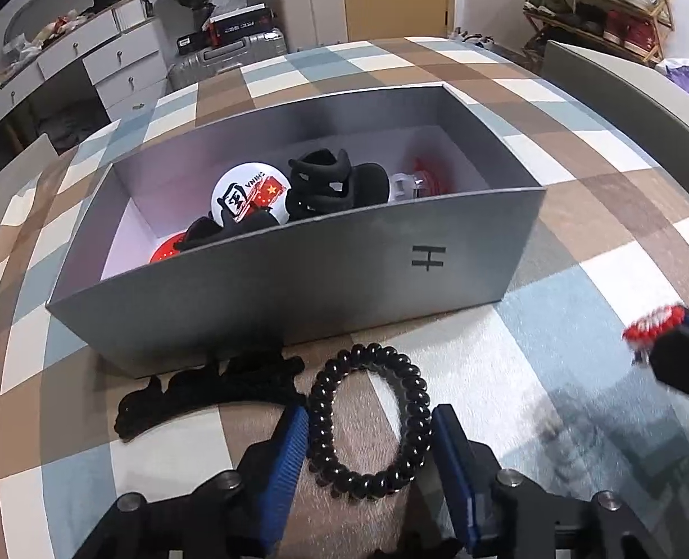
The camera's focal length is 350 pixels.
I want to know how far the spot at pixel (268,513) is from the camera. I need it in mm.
around 67 millimeters

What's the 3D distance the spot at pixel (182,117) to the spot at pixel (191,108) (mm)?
around 21 millimeters

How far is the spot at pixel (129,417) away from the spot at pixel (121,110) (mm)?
around 1699 millimeters

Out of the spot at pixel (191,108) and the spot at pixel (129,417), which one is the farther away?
the spot at pixel (191,108)

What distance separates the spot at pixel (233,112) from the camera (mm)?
around 312 millimeters

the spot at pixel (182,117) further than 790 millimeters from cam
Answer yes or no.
no

